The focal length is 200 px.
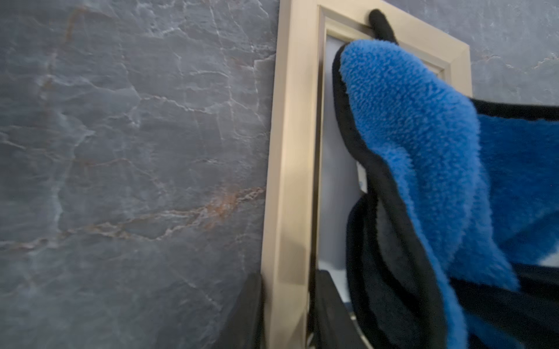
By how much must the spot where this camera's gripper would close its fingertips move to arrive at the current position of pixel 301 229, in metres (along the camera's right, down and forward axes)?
(0.010, -0.024, 0.000)

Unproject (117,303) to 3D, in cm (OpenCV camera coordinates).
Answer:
(-6.7, 5.0, 8.0)

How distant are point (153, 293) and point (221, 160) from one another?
6.2 cm

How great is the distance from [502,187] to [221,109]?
137 mm

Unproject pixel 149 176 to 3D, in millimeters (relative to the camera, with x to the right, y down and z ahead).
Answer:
(-59, 2, 88)

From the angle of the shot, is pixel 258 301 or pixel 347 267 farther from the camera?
pixel 347 267

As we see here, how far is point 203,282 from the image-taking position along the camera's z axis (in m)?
0.091

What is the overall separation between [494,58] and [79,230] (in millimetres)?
334

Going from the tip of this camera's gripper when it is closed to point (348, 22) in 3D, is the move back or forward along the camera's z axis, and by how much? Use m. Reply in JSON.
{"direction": "forward", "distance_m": 0.029}

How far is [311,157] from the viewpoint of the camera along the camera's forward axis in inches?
3.95

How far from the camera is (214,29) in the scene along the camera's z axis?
10.3 centimetres

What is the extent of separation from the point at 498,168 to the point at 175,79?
157 millimetres

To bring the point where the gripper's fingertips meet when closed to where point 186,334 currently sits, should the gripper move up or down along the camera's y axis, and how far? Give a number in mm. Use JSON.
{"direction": "down", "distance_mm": 17}

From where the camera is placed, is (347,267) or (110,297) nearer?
(110,297)

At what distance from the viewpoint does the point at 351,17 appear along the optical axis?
0.403 feet

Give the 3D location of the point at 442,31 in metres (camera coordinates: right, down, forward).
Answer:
(0.138, -0.113, 0.167)

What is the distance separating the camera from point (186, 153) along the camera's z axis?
9.4 cm

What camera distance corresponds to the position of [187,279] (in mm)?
89

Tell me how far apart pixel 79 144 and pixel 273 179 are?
0.083 m

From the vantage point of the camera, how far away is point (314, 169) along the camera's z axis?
10.1cm

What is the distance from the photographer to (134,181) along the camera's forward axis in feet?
0.282

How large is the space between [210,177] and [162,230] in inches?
1.18

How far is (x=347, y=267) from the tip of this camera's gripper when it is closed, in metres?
0.038

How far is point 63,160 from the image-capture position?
7.9 centimetres
